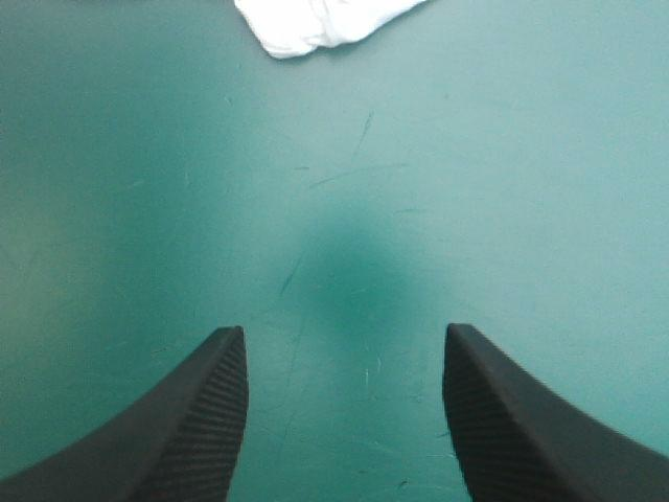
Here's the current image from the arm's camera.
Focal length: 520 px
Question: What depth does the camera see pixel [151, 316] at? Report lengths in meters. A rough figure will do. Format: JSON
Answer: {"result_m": 0.24}

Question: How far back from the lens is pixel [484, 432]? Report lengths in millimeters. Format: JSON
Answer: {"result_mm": 93}

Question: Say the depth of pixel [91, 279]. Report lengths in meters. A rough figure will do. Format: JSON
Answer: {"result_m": 0.24}

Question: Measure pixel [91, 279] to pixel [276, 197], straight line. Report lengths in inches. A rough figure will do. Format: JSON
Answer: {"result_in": 4}

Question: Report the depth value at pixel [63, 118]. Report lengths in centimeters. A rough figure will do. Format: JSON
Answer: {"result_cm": 24}

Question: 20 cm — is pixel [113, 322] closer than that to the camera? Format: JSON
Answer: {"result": false}

